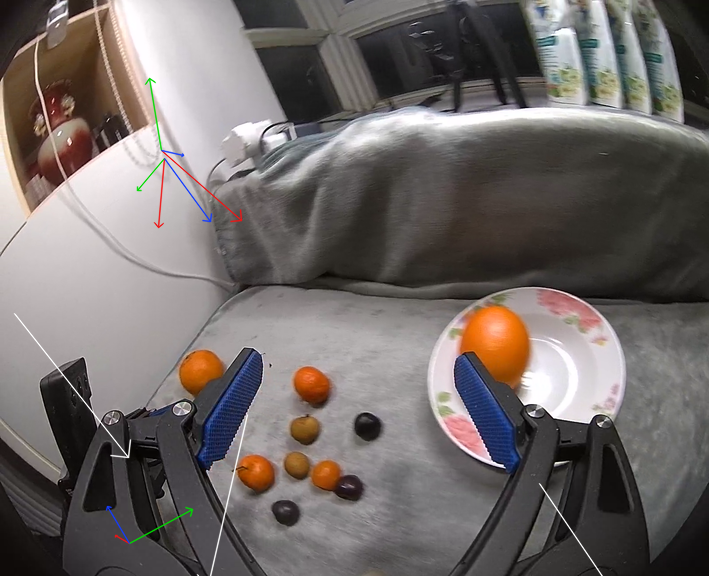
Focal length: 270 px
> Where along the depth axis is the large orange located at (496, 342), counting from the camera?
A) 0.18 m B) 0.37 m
A)
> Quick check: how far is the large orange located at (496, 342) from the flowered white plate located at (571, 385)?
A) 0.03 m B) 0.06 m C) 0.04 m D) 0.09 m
D)
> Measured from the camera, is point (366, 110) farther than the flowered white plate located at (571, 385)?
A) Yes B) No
A)
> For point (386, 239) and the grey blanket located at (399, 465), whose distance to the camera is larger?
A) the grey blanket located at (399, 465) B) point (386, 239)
B)
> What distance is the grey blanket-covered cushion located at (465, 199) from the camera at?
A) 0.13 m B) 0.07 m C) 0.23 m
C)
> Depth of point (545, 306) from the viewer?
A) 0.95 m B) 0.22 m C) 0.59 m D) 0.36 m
B)
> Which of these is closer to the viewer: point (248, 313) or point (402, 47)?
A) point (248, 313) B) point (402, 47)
A)
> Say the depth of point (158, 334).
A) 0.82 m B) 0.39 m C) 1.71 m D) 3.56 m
B)
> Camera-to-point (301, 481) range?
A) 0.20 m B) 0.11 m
A)
